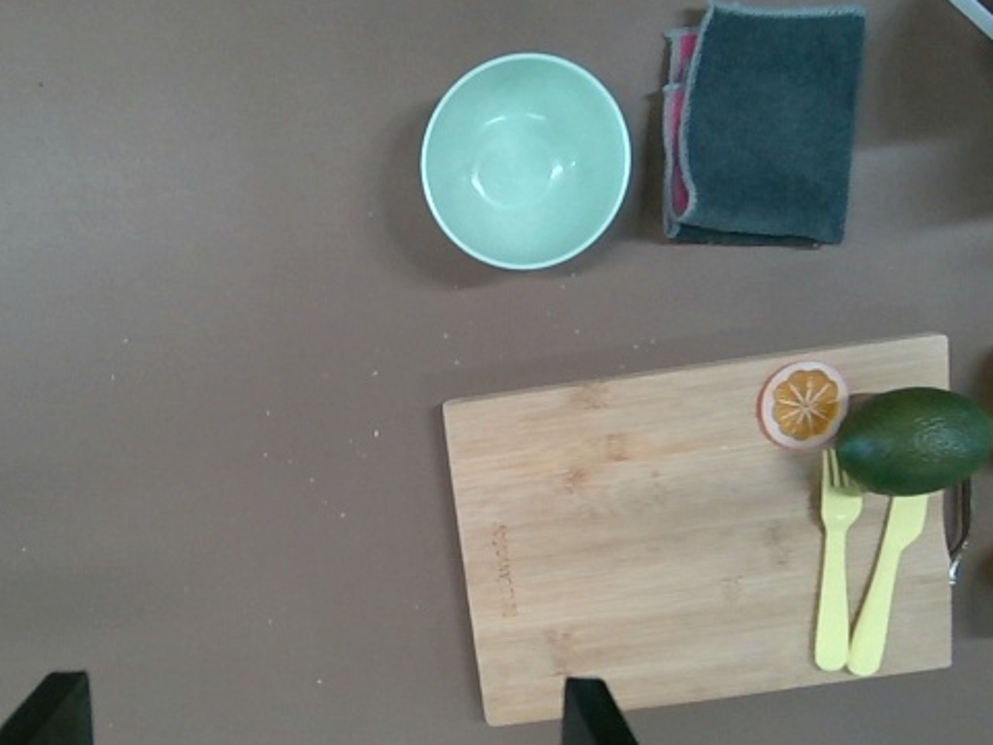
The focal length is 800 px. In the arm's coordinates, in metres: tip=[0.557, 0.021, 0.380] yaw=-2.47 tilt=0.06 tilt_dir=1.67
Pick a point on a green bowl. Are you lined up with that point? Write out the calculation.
Green bowl: at (528, 147)
Going straight down, the gripper lands at: (385, 398)
Gap right in the image ≈ 0.091 m
Gap up in the image ≈ 0.161 m
Image right, in the arm's axes = (cos(yaw), sin(yaw)) = (cos(-2.47), sin(-2.47)) = (-0.783, -0.622)
Image up, in the arm's axes = (-sin(yaw), cos(yaw)) = (0.622, -0.783)
Move = gap right * image right + gap up * image up = 0.091 * (-0.783, -0.622) + 0.161 * (0.622, -0.783) = (0.029, -0.183) m
New position = tip + move = (0.557, 0.021) + (0.029, -0.183) = (0.586, -0.162) m
Length of the move = sqrt(0.029^2 + (-0.183)^2) = 0.185 m
Lined up (within 0.02 m)? 0.185 >= 0.02, so no
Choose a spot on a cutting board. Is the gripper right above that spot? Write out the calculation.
Cutting board: at (638, 526)
Going straight down, the gripper lands at: (385, 398)
Gap right in the image ≈ 0.171 m
Gap up in the image ≈ -0.086 m
Image right, in the arm's axes = (cos(yaw), sin(yaw)) = (cos(-2.47), sin(-2.47)) = (-0.783, -0.622)
Image up, in the arm's axes = (-sin(yaw), cos(yaw)) = (0.622, -0.783)
Move = gap right * image right + gap up * image up = 0.171 * (-0.783, -0.622) + (-0.086) * (0.622, -0.783) = (-0.187, -0.039) m
New position = tip + move = (0.557, 0.021) + (-0.187, -0.039) = (0.370, -0.018) m
Length of the move = sqrt((-0.187)^2 + (-0.039)^2) = 0.191 m
Lined up (within 0.02 m)? 0.191 >= 0.02, so no
